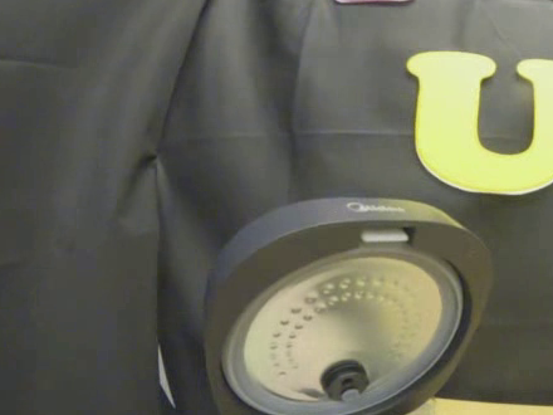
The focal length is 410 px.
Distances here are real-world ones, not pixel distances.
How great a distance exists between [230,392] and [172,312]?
2.176ft

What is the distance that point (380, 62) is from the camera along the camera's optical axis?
80.5cm

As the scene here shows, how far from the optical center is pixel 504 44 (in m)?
0.695

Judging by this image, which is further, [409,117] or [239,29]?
[239,29]

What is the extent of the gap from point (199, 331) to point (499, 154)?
78.4 centimetres

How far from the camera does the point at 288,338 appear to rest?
0.315m

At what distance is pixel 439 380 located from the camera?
1.149 ft

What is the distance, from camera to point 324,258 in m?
0.262

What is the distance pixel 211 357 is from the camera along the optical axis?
0.902ft

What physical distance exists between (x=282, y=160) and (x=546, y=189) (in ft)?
1.768

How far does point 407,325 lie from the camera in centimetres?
33.7

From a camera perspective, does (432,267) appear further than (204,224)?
No

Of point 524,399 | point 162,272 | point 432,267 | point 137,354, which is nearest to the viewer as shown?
point 432,267

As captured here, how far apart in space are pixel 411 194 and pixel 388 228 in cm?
52.4

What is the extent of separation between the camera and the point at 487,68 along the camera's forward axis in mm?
703

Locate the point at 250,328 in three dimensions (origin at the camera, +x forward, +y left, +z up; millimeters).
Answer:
(290, 23, -99)

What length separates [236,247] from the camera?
271 mm

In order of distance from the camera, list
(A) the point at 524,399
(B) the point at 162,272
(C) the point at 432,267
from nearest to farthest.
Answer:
(C) the point at 432,267 → (A) the point at 524,399 → (B) the point at 162,272

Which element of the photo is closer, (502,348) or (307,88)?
(502,348)

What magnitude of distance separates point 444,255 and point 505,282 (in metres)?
0.499

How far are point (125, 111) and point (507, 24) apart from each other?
0.836 meters

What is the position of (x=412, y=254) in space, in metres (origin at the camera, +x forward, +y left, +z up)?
(0.277, -0.098, -0.038)

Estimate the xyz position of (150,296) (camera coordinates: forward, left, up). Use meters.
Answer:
(0.871, 0.298, -0.201)
